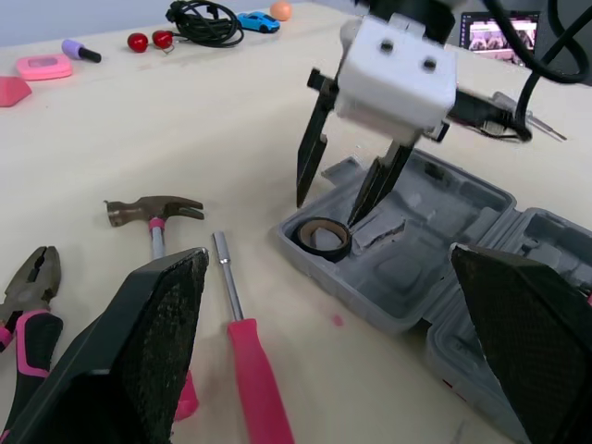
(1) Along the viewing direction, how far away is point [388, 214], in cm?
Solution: roughly 30.6 centimetres
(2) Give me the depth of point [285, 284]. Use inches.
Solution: roughly 9.9 inches
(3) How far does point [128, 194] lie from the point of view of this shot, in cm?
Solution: roughly 30.9 centimetres
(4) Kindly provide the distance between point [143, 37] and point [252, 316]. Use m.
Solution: roughly 0.527 metres
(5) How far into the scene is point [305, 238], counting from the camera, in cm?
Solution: roughly 27.3 centimetres
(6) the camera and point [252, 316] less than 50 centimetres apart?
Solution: yes
